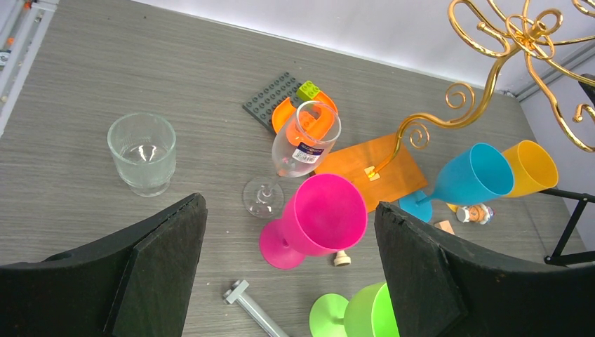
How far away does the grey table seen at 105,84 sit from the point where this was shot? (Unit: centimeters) I'd estimate 46.1 centimeters.
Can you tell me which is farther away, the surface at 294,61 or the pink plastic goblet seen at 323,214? I think the surface at 294,61.
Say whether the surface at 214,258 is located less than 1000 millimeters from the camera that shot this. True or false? true
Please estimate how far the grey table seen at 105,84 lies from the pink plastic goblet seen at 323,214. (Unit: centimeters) approx 38.4 centimeters
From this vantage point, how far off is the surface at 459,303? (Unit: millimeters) Maybe 73 millimeters.
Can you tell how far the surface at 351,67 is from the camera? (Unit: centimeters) Looks like 67.7 centimeters.
